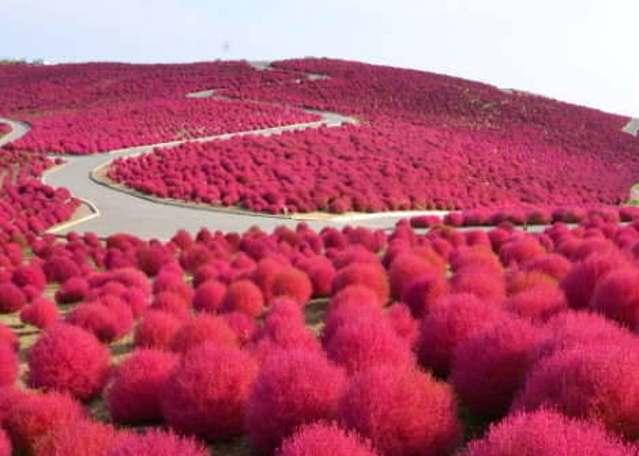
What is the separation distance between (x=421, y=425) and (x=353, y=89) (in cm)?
5119

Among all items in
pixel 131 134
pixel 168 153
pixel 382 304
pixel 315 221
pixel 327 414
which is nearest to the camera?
pixel 327 414

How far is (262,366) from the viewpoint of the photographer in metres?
5.51

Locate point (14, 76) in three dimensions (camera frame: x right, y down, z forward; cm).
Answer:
(-3037, -1503, 6438)

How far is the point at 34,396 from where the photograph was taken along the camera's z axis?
227 inches

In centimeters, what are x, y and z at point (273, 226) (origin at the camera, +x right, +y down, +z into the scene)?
(-161, -4, 2211)

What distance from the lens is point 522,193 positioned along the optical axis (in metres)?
30.9

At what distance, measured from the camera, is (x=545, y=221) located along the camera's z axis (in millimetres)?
20355

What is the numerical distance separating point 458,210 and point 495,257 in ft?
57.3

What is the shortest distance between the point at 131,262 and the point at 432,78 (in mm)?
47942

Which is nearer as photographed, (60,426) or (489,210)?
(60,426)

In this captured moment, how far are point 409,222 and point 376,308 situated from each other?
13514mm

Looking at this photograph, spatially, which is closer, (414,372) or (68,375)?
(414,372)

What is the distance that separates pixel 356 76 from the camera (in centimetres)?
5726

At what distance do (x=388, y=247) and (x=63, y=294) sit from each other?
21.8 feet

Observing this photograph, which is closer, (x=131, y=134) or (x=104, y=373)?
(x=104, y=373)

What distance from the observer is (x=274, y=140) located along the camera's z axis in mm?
35425

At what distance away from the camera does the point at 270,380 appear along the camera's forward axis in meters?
4.90

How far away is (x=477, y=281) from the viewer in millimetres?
7611

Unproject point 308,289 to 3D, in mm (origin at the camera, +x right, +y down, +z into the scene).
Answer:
(-178, 1016, 10452)

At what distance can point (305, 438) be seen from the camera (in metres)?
3.73

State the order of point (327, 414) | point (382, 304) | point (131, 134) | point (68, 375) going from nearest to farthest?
point (327, 414), point (68, 375), point (382, 304), point (131, 134)

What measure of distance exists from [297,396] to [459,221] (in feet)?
55.8
